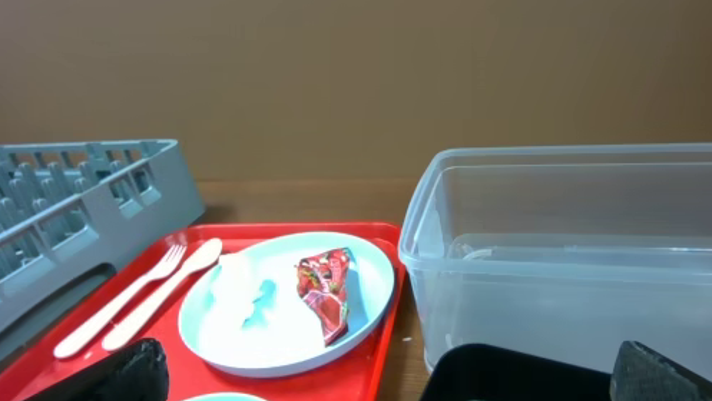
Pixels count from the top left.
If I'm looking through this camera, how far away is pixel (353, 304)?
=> 399 mm
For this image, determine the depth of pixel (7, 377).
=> 381 mm
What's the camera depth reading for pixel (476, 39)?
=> 536 mm
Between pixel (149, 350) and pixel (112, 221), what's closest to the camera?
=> pixel (149, 350)
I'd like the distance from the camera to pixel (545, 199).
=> 409 mm
